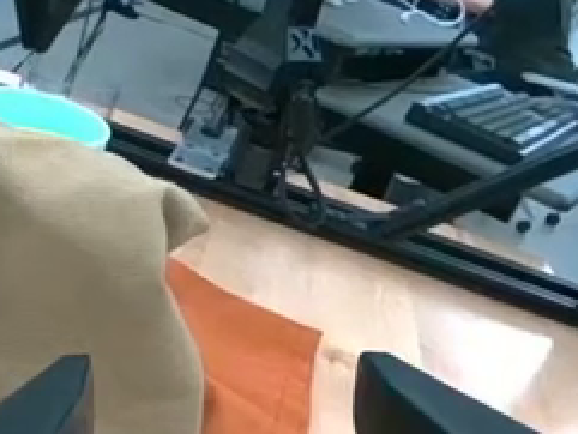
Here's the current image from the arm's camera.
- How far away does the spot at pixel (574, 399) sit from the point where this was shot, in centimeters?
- about 66.0cm
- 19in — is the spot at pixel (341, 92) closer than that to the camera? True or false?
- false
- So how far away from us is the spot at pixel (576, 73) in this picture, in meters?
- about 3.640m
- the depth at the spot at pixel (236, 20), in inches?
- about 44.3in
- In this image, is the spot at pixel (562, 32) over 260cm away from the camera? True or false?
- true
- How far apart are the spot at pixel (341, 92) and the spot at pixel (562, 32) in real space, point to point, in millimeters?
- about 2672mm
